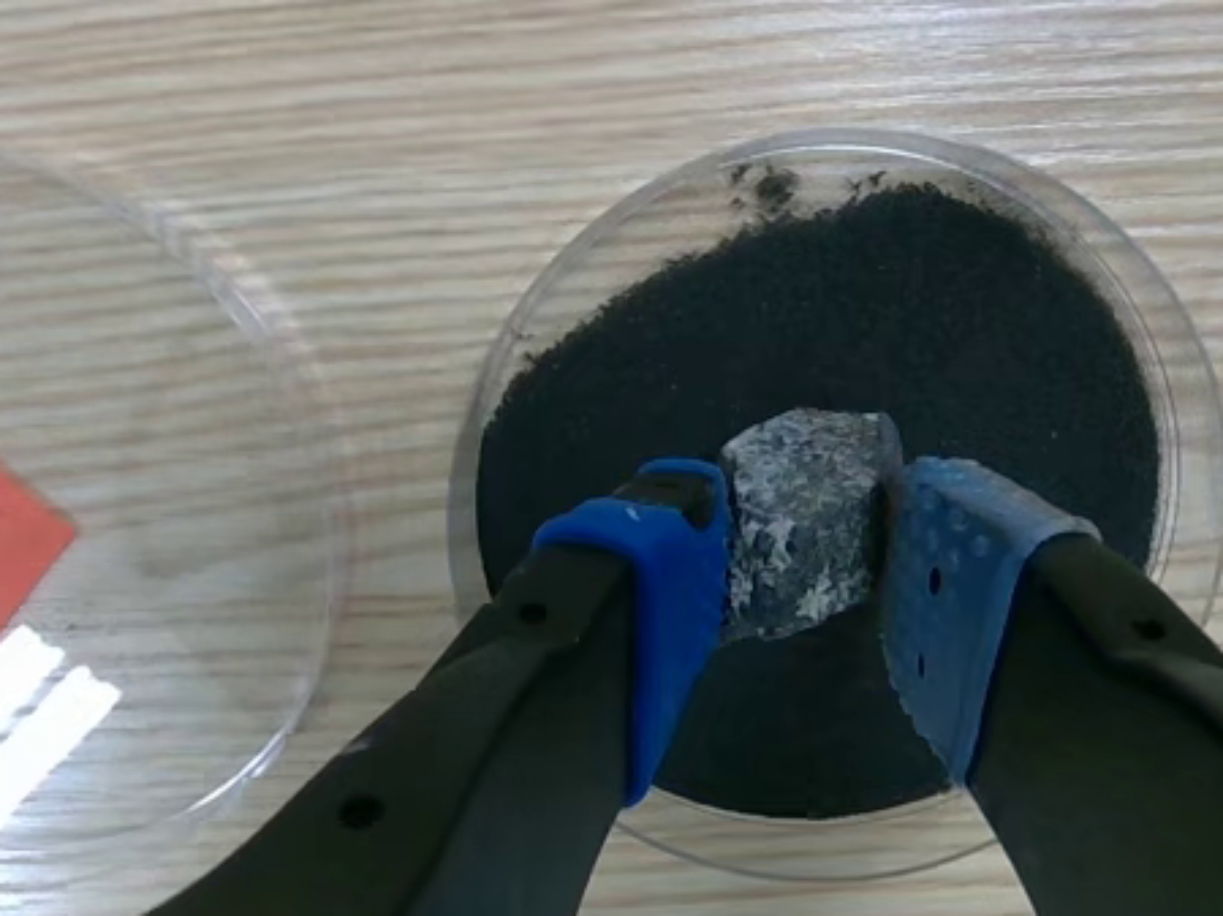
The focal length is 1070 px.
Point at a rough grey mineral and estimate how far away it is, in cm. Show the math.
Location: (805, 523)
Opposite edges: (734, 526), (881, 521)
Apparent span = √((881 − 734)² + (526 − 521)²) = 147 px
Real span ≈ 2.1 cm
Distance from the camera = focal length × real span ÷ apparent span = 1070 × 2.1 ÷ 147 = 15.3 cm
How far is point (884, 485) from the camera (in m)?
0.15
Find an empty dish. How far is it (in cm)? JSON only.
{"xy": [55, 504], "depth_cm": 13.4}
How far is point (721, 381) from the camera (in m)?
0.13
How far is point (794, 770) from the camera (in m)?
0.14
